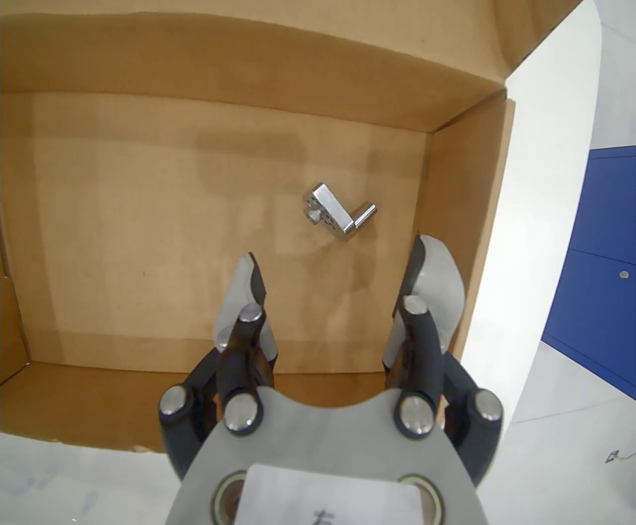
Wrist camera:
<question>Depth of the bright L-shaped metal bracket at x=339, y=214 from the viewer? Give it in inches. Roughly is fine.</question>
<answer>6 inches</answer>
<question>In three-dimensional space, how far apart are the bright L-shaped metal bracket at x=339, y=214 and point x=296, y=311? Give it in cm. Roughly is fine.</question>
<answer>9 centimeters</answer>
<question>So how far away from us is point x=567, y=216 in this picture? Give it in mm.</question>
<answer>213 millimeters</answer>
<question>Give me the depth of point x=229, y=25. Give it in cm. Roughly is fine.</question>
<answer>9 centimeters</answer>
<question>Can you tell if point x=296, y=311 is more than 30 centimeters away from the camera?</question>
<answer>No</answer>
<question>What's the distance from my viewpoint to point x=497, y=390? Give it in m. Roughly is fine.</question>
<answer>0.25 meters</answer>
